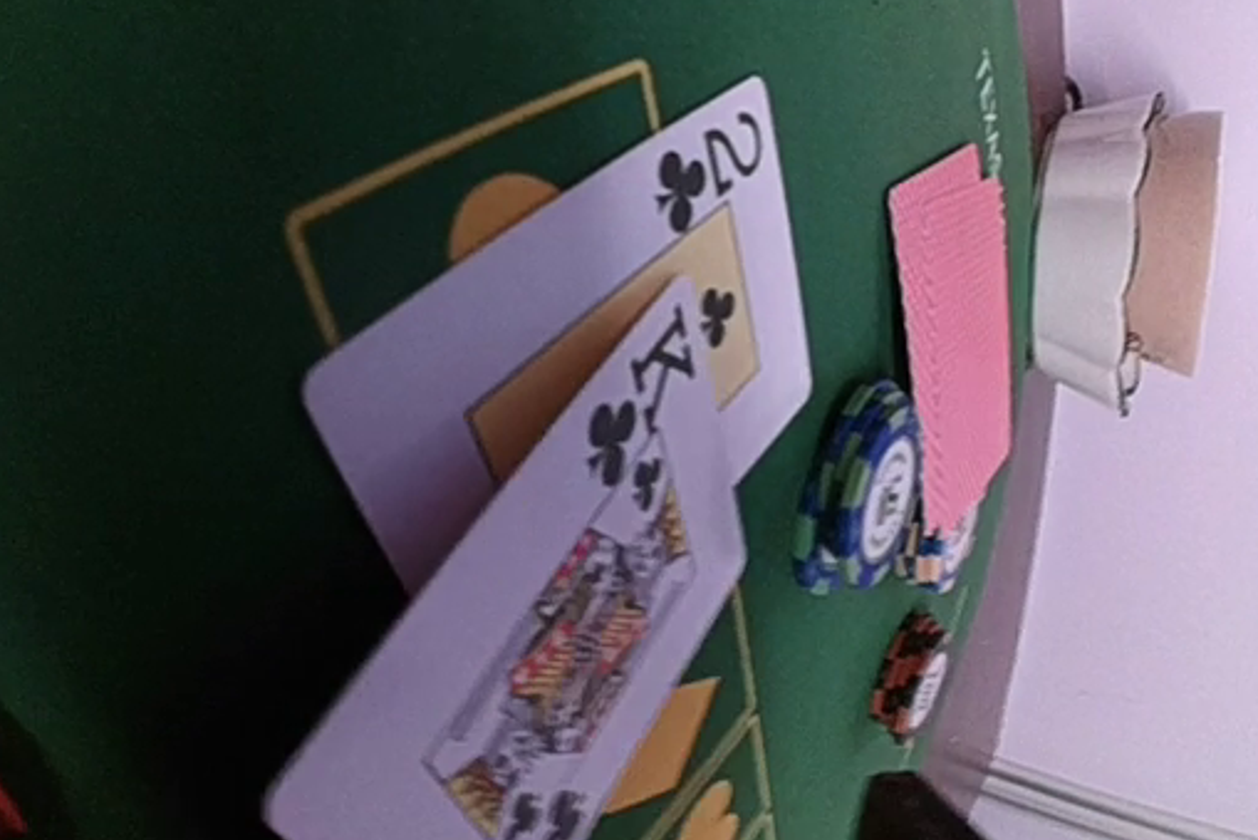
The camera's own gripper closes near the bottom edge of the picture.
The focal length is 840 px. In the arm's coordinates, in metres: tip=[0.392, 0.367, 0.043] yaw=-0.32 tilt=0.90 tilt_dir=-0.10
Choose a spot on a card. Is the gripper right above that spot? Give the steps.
Card: pixel (456, 779)
Going straight down, the gripper lands at: (511, 761)
Gap right in the picture ≈ -0.010 m
Gap up in the picture ≈ 0.004 m
Picture right, in the arm's axes = (cos(yaw), sin(yaw)) = (cos(-0.32), sin(-0.32)) = (0.949, -0.315)
Picture up, in the arm's axes = (-sin(yaw), cos(yaw)) = (0.315, 0.949)
Move = gap right × picture right + gap up × picture up = -0.010 × (0.949, -0.315) + 0.004 × (0.315, 0.949) = (-0.008, 0.007) m
Target = tip + move = (0.392, 0.367) + (-0.008, 0.007) = (0.384, 0.374) m
Distance to move = √((-0.008)² + 0.007²) = 0.011 m
Lined up (within 0.02 m)? 0.011 < 0.02, so yes
